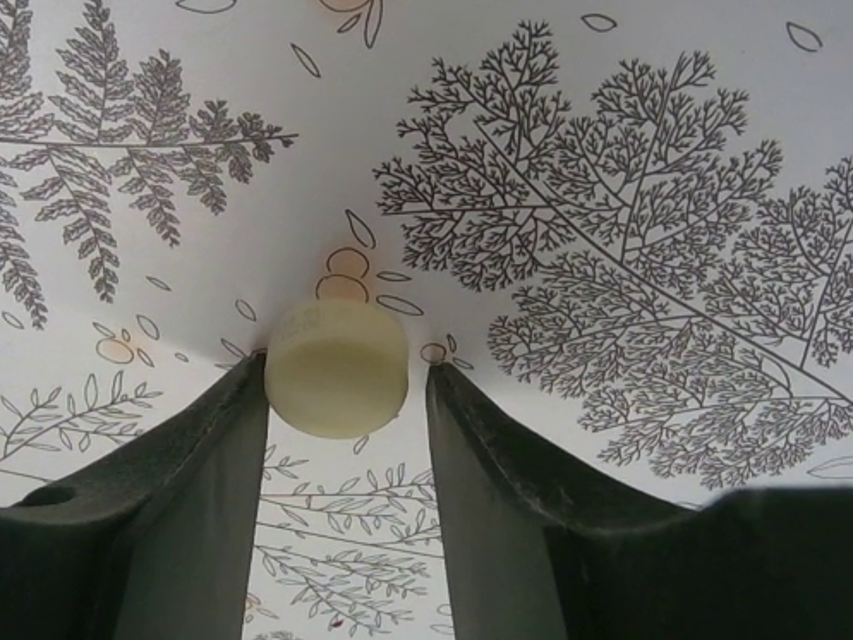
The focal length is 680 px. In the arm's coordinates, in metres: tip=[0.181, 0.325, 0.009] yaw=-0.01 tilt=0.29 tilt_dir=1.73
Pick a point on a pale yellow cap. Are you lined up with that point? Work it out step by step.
Pale yellow cap: pixel (337, 366)
Spot straight below the gripper: (345, 372)
Gap right in the image: about -0.001 m
Gap up in the image: about 0.009 m
Image right, in the arm's axes = (cos(yaw), sin(yaw)) = (cos(-0.01), sin(-0.01)) = (1.000, -0.010)
Image up, in the arm's axes = (-sin(yaw), cos(yaw)) = (0.010, 1.000)
Move = gap right * image right + gap up * image up = -0.001 * (1.000, -0.010) + 0.009 * (0.010, 1.000) = (-0.001, 0.009) m
Goal = tip + move = (0.181, 0.325) + (-0.001, 0.009) = (0.180, 0.334) m
Distance to move = sqrt((-0.001)^2 + 0.009^2) = 0.009 m
Lined up (within 0.02 m)? 0.009 < 0.02, so yes
